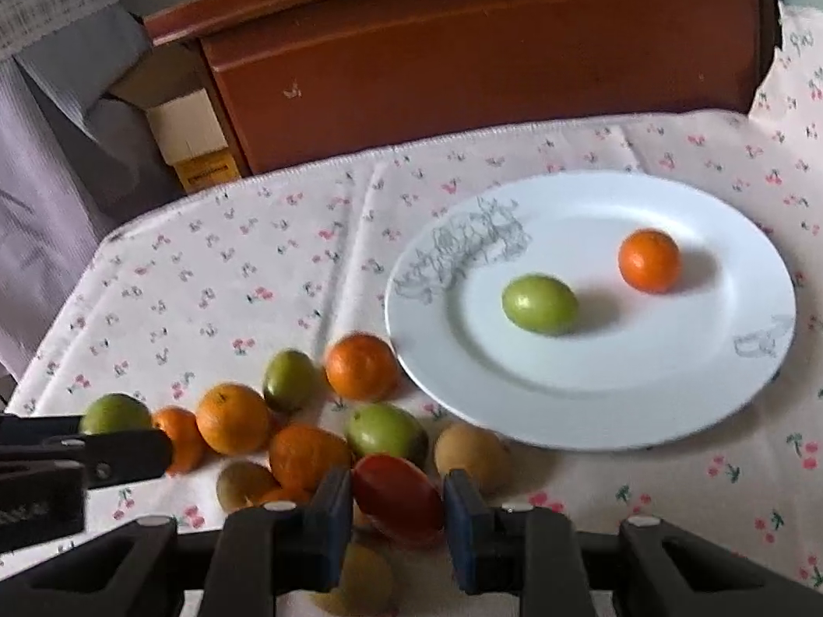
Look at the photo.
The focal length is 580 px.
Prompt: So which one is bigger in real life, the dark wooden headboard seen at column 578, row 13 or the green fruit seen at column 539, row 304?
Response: the dark wooden headboard

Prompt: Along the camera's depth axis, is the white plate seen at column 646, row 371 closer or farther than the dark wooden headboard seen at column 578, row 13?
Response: closer

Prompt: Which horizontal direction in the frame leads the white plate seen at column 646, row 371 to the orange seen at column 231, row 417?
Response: left

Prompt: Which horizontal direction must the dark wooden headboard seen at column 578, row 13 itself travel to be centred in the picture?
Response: left

